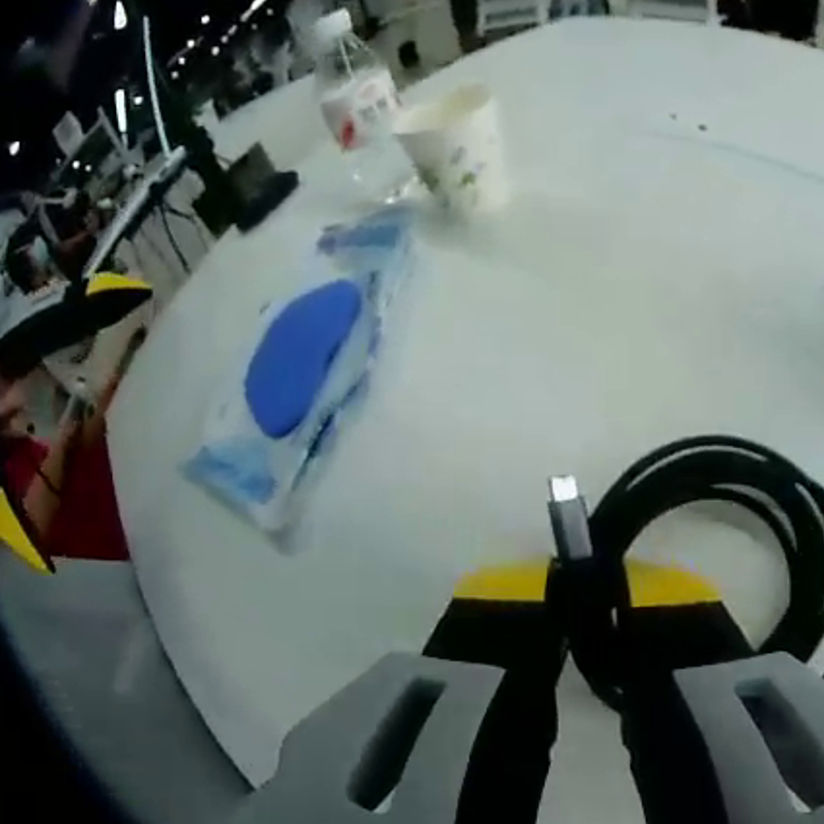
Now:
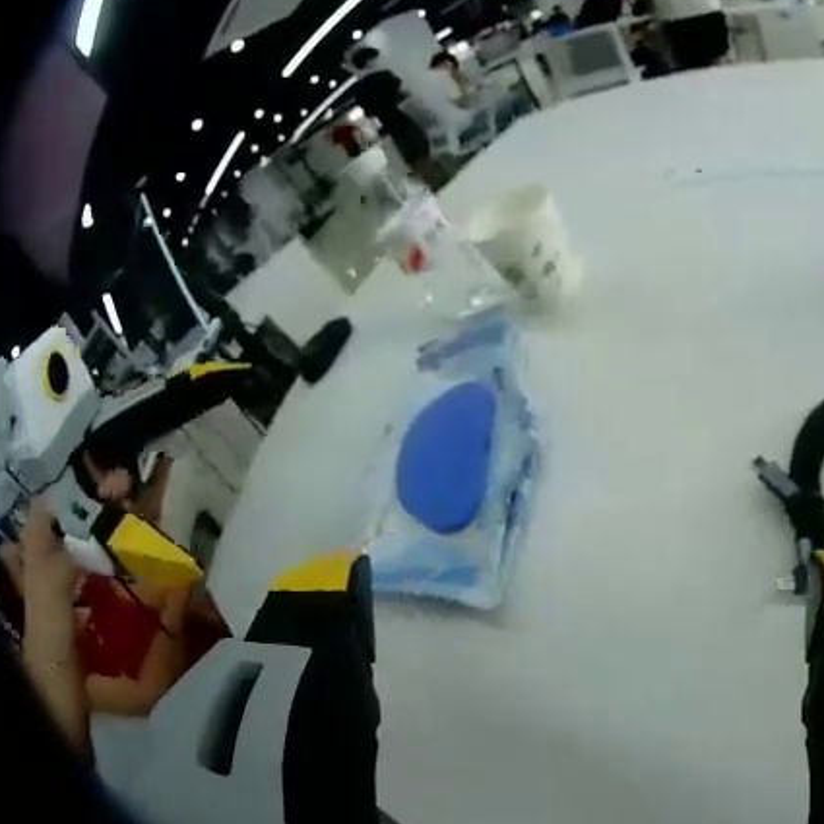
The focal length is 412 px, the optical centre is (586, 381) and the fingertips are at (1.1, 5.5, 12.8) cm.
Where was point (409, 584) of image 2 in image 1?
[219, 479]
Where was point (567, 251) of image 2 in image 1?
[497, 166]
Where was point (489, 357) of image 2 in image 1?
[378, 258]
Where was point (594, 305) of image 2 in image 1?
[513, 232]
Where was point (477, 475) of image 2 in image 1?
[311, 387]
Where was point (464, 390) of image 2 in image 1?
[337, 288]
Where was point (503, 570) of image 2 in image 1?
[294, 496]
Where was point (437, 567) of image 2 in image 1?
[246, 469]
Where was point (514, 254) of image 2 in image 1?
[433, 157]
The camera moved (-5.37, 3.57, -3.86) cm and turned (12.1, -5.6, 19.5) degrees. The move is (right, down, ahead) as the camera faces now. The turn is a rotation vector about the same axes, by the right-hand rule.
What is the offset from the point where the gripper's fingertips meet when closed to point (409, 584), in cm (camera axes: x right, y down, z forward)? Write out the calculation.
Match in image 1: (219, 479)
Lens distortion: too large to triangulate
Estimated depth ≈ 18.9 cm
Right of the camera ≈ -9.6 cm
Down from the camera ≈ 11.0 cm
Offset = (right, down, depth) - fingertips = (-9.6, 11.0, 18.9) - (1.1, 5.5, 12.8) = (-10.7, 5.5, 6.1) cm
Would closing now pinch that exact spot? no
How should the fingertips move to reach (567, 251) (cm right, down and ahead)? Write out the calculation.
Match in image 1: (497, 166)
Lens distortion: too large to triangulate
Estimated depth ≈ 30.7 cm
Right of the camera ≈ -1.5 cm
Down from the camera ≈ -10.1 cm
Offset = (right, down, depth) - fingertips = (-1.5, -10.1, 30.7) - (1.1, 5.5, 12.8) = (-2.6, -15.6, 17.9) cm
Would closing now pinch that exact spot? no
